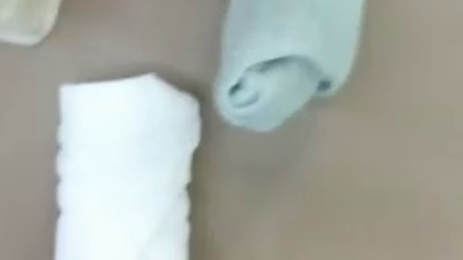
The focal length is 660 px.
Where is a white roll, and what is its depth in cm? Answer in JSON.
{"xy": [130, 132], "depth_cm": 35.3}
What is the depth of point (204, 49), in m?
0.421
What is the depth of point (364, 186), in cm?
42.3
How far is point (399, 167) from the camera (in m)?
0.420
